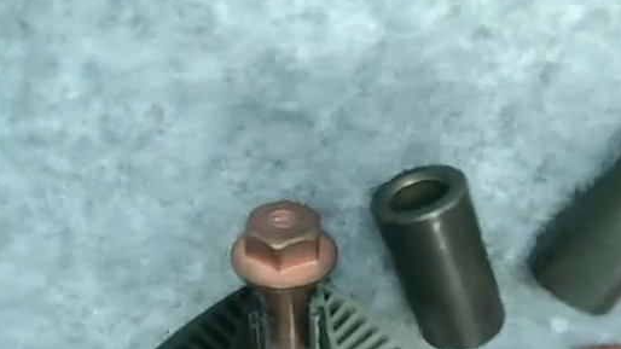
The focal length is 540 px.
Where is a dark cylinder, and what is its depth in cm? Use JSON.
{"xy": [423, 214], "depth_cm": 9.0}
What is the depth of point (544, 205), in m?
0.105
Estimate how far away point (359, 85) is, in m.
0.096
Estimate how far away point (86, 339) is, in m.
0.129
